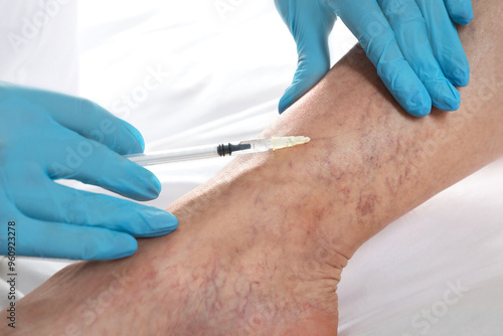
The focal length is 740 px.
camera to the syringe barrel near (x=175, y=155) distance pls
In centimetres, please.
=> Approximately 39.6 cm.
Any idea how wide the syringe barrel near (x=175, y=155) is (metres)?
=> Approximately 0.007 m.
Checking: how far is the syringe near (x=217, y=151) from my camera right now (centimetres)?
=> Approximately 40.1 cm.
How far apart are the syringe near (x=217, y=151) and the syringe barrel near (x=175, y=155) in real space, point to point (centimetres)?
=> Approximately 2.3 cm.
